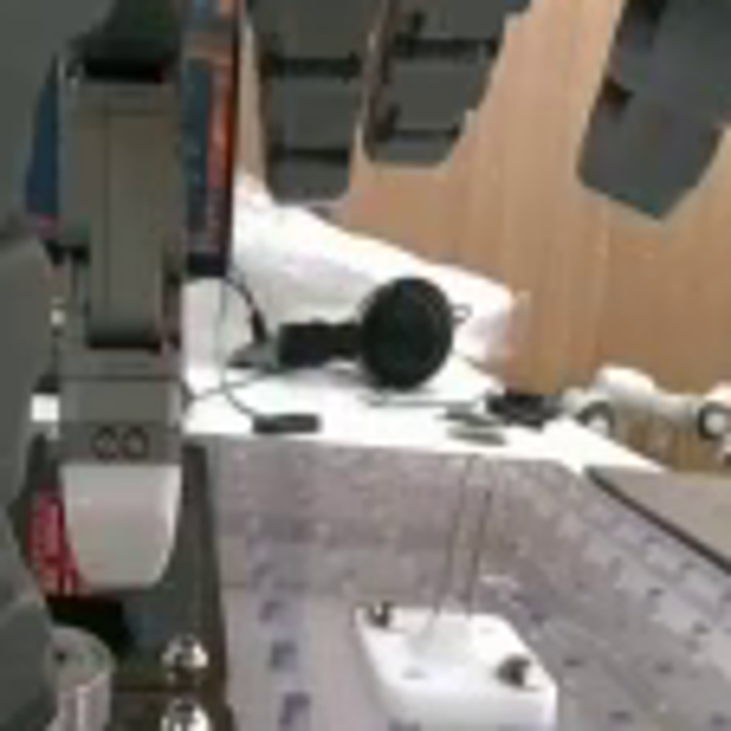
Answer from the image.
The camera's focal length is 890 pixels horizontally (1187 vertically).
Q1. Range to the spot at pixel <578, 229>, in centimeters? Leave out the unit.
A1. 264.5

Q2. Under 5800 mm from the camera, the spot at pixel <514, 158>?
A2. yes

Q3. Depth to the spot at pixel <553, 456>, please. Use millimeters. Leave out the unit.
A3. 801

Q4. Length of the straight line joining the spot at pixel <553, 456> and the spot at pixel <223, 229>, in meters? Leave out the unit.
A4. 0.414

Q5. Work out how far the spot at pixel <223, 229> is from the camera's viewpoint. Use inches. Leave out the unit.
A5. 39.1

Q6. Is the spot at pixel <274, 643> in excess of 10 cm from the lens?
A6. yes

